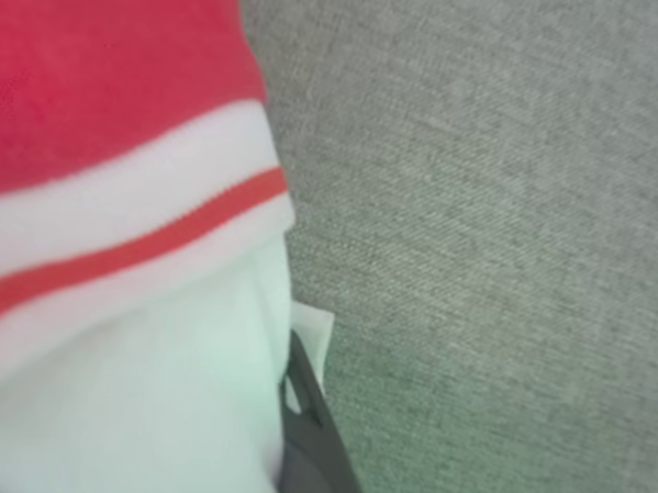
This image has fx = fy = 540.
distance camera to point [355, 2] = 10.8 centimetres
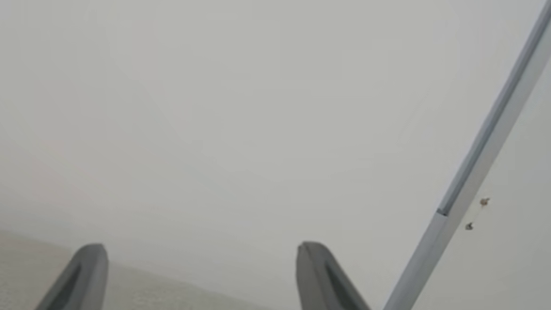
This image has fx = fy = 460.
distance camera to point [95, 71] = 49.0 centimetres
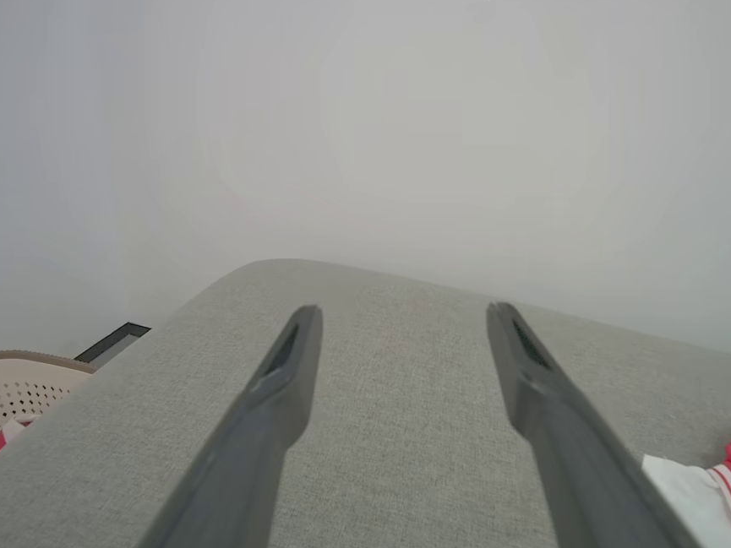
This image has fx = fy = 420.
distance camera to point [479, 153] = 54.1 centimetres
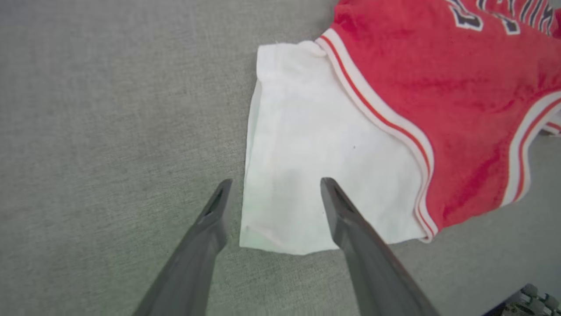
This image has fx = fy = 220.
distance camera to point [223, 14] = 16.2 centimetres
